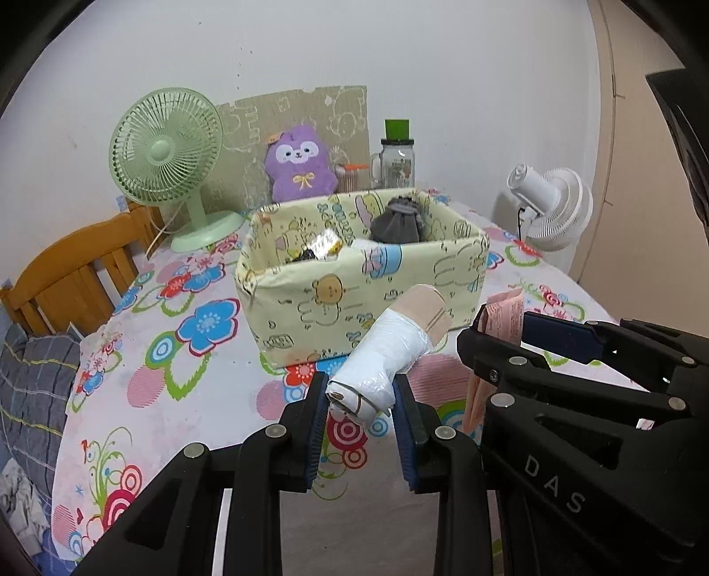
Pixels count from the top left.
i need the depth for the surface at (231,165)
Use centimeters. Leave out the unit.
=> 53.5
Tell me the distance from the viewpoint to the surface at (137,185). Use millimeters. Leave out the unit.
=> 311
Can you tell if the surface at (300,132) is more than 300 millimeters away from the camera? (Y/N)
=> Y
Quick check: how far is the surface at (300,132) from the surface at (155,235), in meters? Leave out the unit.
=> 0.432
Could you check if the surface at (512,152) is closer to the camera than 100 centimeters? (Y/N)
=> Y
